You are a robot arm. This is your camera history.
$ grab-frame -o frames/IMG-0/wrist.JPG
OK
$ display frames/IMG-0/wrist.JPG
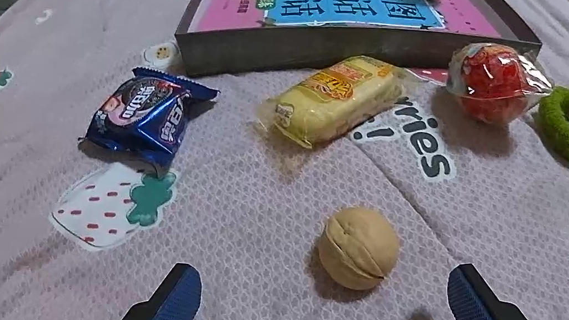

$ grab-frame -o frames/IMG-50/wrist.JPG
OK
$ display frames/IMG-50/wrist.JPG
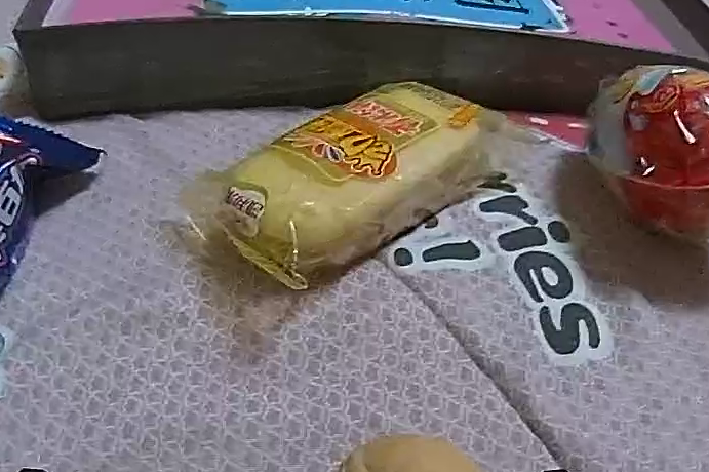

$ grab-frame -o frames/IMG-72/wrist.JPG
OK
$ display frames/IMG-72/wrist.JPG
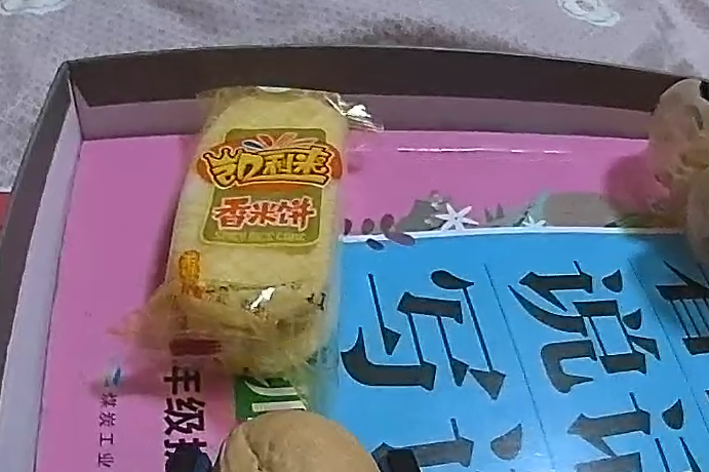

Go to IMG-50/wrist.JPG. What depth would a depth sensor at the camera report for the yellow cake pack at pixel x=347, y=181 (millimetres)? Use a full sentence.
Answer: From the lens, the yellow cake pack at pixel x=347, y=181 is about 152 millimetres away.
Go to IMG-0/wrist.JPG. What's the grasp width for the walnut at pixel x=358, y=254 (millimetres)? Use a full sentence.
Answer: For the walnut at pixel x=358, y=254, the width is 33 millimetres.
